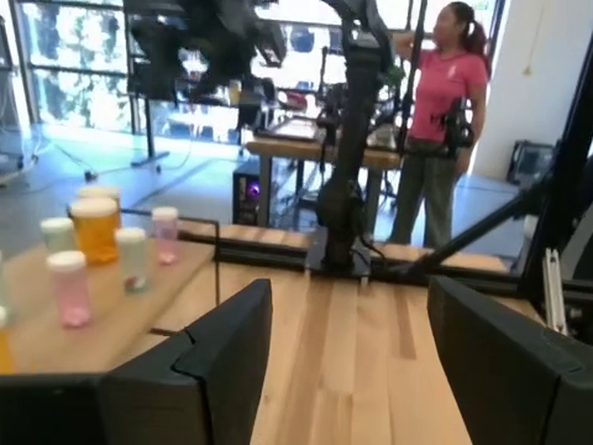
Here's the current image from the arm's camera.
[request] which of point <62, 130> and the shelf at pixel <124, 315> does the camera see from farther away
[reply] point <62, 130>
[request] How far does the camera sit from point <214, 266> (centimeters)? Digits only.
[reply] 77.8
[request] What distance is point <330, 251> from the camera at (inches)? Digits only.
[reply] 30.3
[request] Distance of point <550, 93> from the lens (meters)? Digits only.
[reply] 4.574
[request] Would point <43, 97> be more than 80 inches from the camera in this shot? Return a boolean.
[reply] true
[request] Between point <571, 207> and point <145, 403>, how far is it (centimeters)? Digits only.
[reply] 79.6
